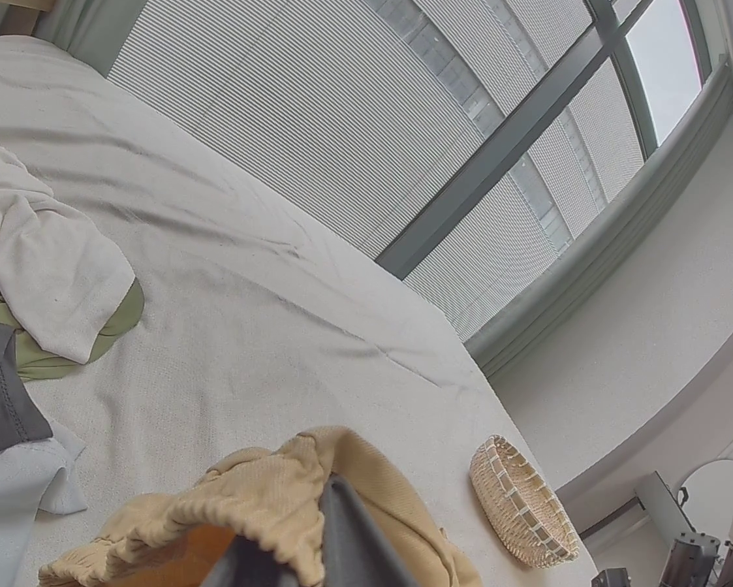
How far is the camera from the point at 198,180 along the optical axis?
63.9 centimetres

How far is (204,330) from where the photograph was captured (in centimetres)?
34.8

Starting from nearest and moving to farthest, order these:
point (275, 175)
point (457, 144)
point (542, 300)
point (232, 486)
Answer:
point (232, 486) < point (275, 175) < point (457, 144) < point (542, 300)

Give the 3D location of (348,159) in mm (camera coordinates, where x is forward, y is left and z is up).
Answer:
(1249, 57, 511)

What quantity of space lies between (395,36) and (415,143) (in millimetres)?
419

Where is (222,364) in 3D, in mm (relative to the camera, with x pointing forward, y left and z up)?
(332, 151, -76)

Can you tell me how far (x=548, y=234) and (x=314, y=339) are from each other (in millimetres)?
1606

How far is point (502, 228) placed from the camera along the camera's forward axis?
5.138 feet

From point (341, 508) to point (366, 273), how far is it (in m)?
1.062

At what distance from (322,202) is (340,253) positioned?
341 mm

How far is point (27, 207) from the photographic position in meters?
0.195

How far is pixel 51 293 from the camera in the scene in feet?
0.629

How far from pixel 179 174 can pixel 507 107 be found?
1.382m

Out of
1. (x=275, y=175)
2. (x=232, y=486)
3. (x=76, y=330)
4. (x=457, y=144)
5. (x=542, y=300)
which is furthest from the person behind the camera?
(x=542, y=300)

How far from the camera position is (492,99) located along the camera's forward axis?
1.311 m

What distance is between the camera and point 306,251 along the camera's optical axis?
2.682 ft

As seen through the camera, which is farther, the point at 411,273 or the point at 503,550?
the point at 411,273

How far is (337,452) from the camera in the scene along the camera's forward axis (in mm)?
84

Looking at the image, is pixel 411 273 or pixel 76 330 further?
pixel 411 273

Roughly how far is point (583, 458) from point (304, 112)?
2082mm

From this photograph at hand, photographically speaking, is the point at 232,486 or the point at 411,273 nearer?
the point at 232,486

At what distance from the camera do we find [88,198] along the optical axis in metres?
0.327

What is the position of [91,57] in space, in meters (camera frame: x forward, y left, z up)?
(0.649, 0.758, 0.707)
